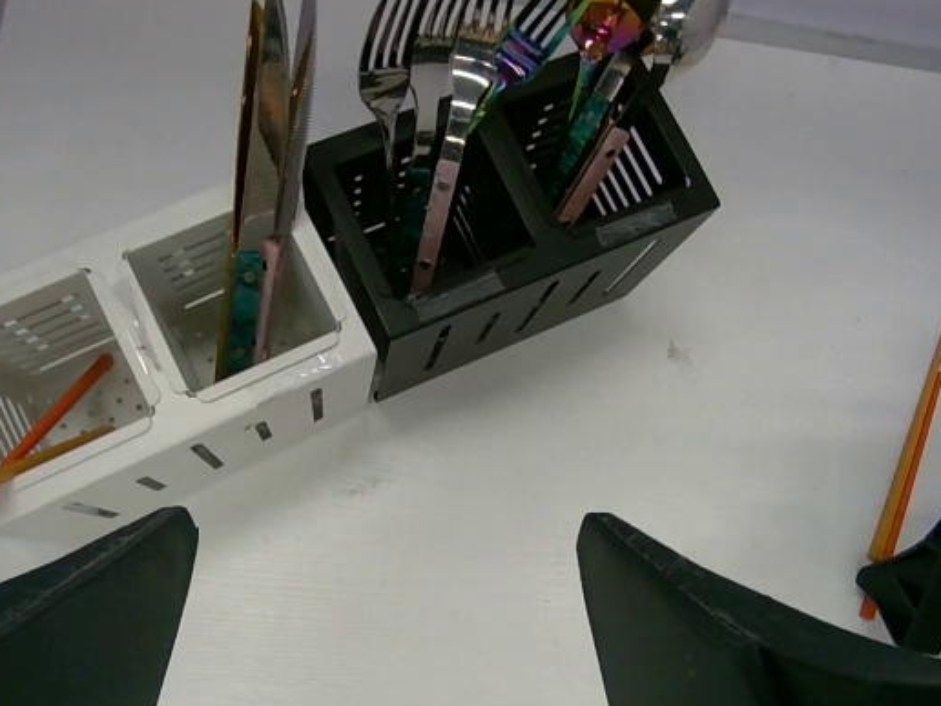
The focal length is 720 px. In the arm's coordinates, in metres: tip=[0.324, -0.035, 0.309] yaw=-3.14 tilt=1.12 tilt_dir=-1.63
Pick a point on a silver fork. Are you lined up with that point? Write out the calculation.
Silver fork: at (385, 62)
Where the gripper would land if it went straight down: (345, 581)
Error right in the image ≈ 0.006 m
Error up in the image ≈ 0.221 m
Image right, in the arm's axes = (cos(yaw), sin(yaw)) = (cos(-3.14), sin(-3.14)) = (-1.000, -0.002)
Image up, in the arm's axes = (-sin(yaw), cos(yaw)) = (0.002, -1.000)
Move = error right × image right + error up × image up = 0.006 × (-1.000, -0.002) + 0.221 × (0.002, -1.000) = (-0.006, -0.221) m
Goal = tip + move = (0.324, -0.035) + (-0.006, -0.221) = (0.318, -0.256) m
Distance to move = √((-0.006)² + (-0.221)²) = 0.221 m
Lined up (within 0.02 m)? 0.221 ≥ 0.02, so no
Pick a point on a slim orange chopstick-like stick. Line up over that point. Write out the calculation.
Slim orange chopstick-like stick: at (101, 367)
Where the gripper would land if it went straight down: (345, 581)
Error right in the image ≈ -0.142 m
Error up in the image ≈ 0.114 m
Image right, in the arm's axes = (cos(yaw), sin(yaw)) = (cos(-3.14), sin(-3.14)) = (-1.000, -0.002)
Image up, in the arm's axes = (-sin(yaw), cos(yaw)) = (0.002, -1.000)
Move = error right × image right + error up × image up = -0.142 × (-1.000, -0.002) + 0.114 × (0.002, -1.000) = (0.142, -0.114) m
Goal = tip + move = (0.324, -0.035) + (0.142, -0.114) = (0.466, -0.149) m
Distance to move = √(0.142² + (-0.114)²) = 0.182 m
Lined up before moving (within 0.02 m)? 0.182 ≥ 0.02, so no
